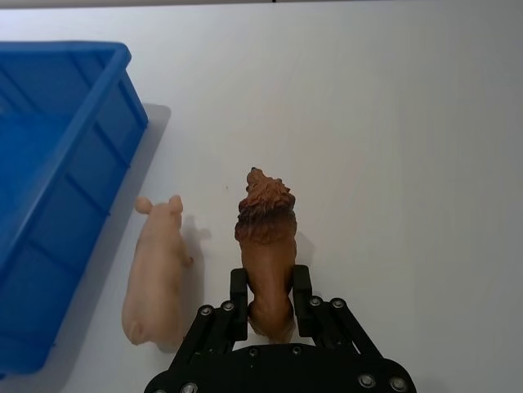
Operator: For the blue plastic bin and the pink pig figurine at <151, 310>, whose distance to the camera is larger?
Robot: the blue plastic bin
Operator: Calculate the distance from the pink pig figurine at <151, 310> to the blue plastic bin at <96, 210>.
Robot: around 0.111m
